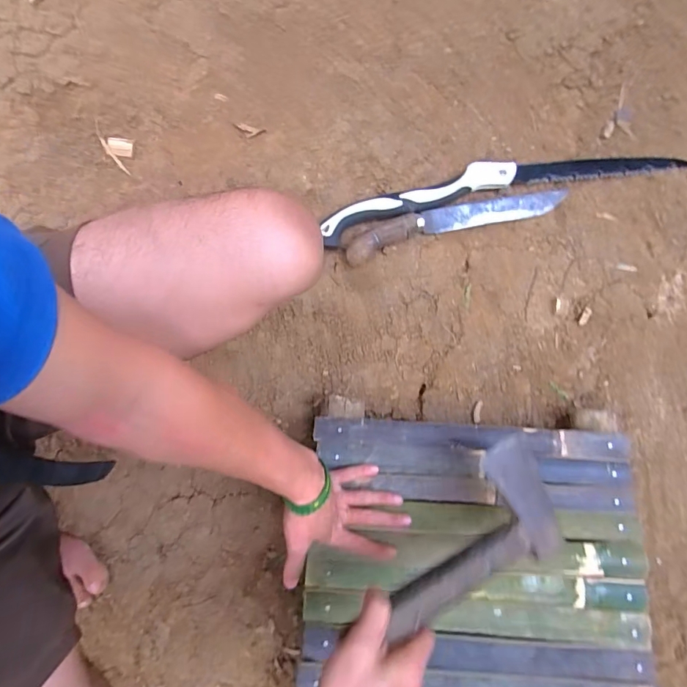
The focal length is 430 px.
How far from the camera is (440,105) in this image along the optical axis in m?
0.704

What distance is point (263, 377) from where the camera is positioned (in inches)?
26.49

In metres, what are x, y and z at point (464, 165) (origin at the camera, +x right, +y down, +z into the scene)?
(0.198, -0.294, 0.677)

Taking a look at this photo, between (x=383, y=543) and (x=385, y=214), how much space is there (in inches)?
17.87

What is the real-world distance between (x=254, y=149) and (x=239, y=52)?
0.203 meters

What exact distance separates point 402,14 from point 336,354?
2.057 feet

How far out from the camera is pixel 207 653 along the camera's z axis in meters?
0.629

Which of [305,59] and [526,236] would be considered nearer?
[526,236]

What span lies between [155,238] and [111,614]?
0.585 m

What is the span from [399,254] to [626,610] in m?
0.537

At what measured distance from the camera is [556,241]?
658 millimetres

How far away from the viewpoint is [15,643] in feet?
1.304

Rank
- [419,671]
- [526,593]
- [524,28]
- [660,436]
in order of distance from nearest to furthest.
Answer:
[419,671] < [526,593] < [660,436] < [524,28]

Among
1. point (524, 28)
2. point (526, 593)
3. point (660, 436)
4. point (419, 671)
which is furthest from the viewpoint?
point (524, 28)

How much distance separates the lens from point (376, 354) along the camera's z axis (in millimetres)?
658

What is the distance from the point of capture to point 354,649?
0.370m

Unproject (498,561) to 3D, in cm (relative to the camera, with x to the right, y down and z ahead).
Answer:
(15.7, 21.5, 44.8)

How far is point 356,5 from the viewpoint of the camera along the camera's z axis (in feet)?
2.442

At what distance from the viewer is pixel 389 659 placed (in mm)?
377

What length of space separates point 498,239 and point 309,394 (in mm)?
381

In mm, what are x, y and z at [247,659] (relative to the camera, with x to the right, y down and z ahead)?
(-130, 428, 630)

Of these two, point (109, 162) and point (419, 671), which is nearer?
point (419, 671)

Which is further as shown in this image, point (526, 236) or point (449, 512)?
point (526, 236)
